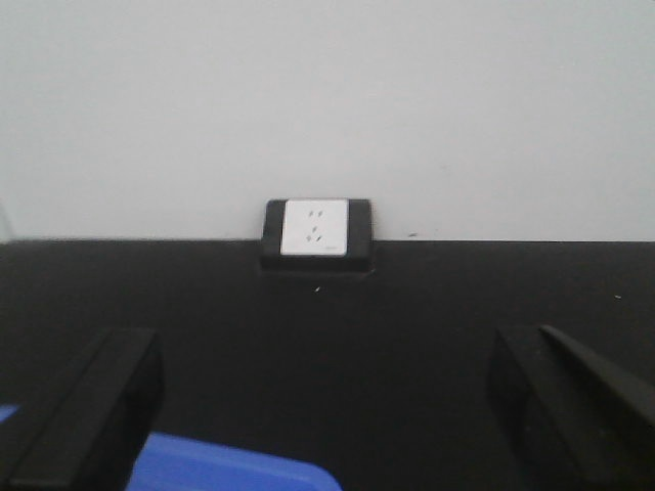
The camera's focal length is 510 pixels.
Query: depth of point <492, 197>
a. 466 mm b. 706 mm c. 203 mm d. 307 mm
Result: b
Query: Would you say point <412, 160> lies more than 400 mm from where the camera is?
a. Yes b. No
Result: a
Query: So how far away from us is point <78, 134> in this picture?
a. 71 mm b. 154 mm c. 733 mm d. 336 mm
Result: c
